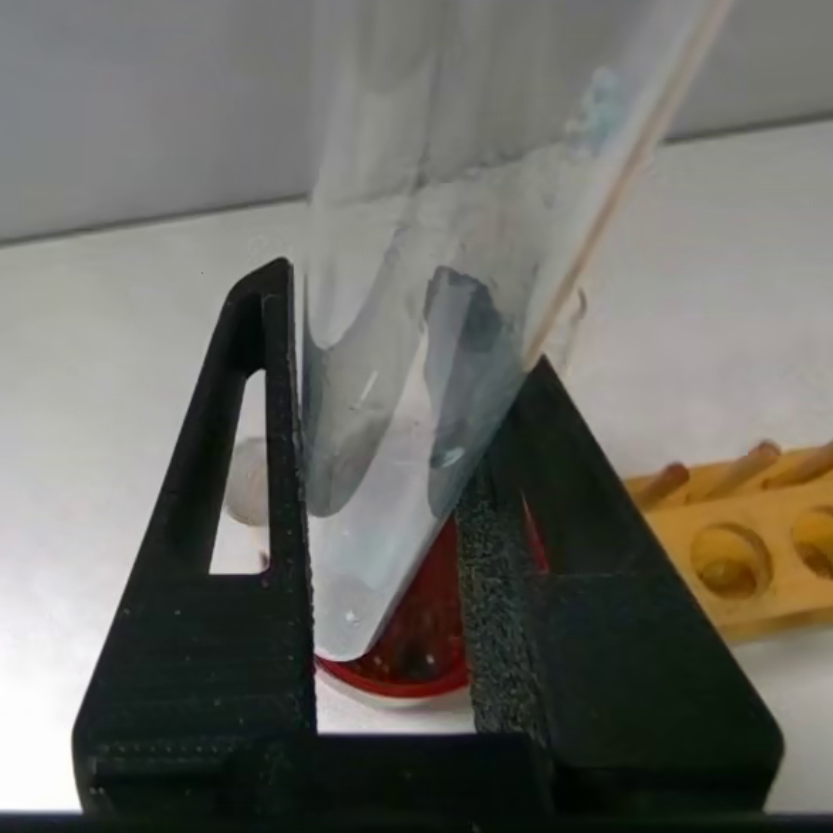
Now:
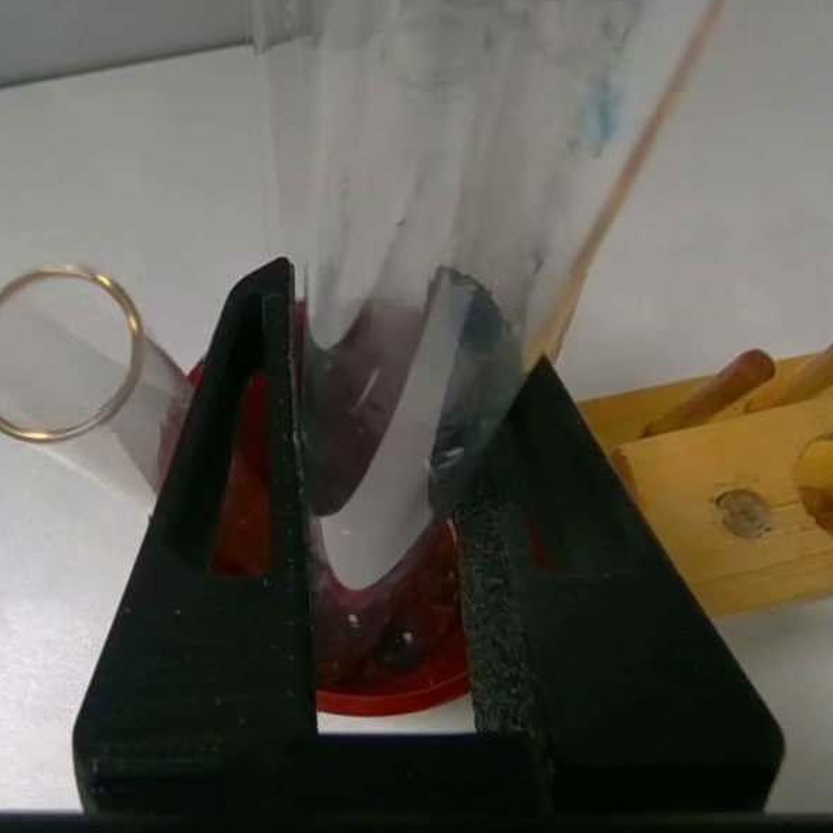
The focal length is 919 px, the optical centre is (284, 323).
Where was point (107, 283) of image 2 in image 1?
hidden
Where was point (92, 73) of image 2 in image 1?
[196, 214]
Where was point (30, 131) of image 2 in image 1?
[148, 260]
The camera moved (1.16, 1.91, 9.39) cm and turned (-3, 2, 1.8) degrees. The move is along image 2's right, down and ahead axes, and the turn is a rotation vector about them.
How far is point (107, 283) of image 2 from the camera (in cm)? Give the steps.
Match in image 1: hidden, so can't triangulate
Estimated depth ≈ 28.9 cm
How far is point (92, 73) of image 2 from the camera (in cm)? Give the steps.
Match in image 1: (196, 214)
Lens distortion: small
Without the rotation = (196, 214) rotated by (3, -2, -1.8) degrees = (159, 168)
Disparity in y = 168 - 73 = 95 px
Pixels from centre = 168 - 323 = -155 px
Depth = (focal length × move down - pixels from centre × move ahead) / disparity = (919 × 1.91 - (-155) × 9.39) / 95 = (1755.29 - (-1455.45)) / 95 = 3210.74 / 95 = 33.8 cm
